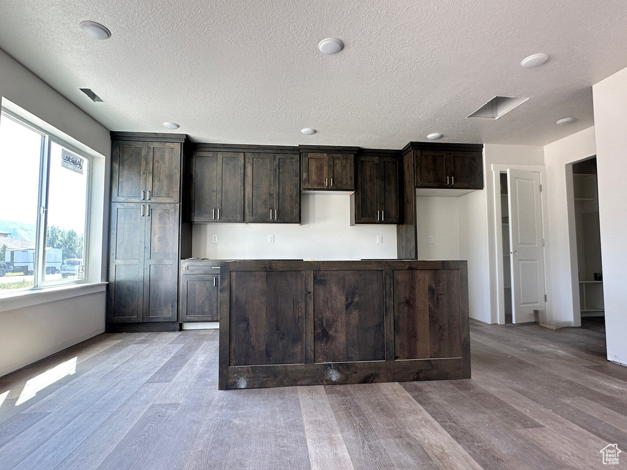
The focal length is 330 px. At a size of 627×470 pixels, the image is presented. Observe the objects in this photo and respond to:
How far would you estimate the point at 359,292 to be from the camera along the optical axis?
249 centimetres

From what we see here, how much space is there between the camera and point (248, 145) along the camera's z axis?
472 cm

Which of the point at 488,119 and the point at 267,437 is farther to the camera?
the point at 488,119

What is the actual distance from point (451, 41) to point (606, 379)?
273cm

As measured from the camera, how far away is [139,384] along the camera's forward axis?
240cm

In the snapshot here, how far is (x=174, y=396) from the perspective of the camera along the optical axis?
7.18 ft

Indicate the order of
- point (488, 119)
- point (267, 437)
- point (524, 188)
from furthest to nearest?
point (524, 188), point (488, 119), point (267, 437)

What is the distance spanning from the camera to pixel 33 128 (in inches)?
120

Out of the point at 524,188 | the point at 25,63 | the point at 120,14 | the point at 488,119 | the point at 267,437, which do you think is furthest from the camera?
the point at 524,188

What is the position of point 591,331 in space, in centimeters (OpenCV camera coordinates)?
(347, 120, 413)

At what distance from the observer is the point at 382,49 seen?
2.48 meters

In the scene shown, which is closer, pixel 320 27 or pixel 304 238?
pixel 320 27

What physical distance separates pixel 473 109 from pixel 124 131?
420cm

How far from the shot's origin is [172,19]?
2.17 m

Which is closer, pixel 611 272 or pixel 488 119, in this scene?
pixel 611 272

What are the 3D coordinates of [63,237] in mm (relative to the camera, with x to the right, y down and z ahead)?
(-2635, 29, 3492)

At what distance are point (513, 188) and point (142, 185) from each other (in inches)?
196

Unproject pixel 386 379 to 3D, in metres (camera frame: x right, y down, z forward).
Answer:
(0.54, 1.07, 2.44)

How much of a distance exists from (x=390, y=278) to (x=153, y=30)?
95.7 inches

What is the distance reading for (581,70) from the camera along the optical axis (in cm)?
278

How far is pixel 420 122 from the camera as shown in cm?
393

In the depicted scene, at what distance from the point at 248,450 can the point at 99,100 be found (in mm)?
3539

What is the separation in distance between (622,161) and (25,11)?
4601 mm
